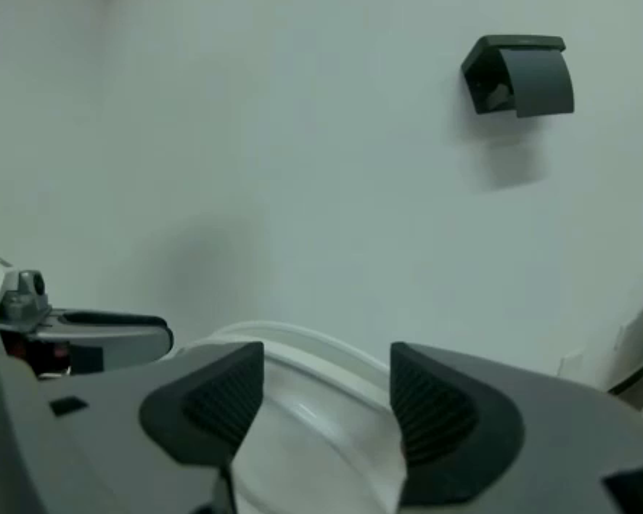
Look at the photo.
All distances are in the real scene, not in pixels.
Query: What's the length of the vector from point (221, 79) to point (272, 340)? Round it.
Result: 52 centimetres.
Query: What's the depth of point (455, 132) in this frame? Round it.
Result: 31 centimetres.
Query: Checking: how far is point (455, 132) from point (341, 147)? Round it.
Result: 21 centimetres.
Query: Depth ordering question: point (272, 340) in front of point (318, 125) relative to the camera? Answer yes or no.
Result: Yes.
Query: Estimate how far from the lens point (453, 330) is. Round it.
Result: 42 centimetres.
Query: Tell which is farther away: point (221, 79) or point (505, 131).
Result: Point (221, 79).
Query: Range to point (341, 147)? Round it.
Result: 36 centimetres.
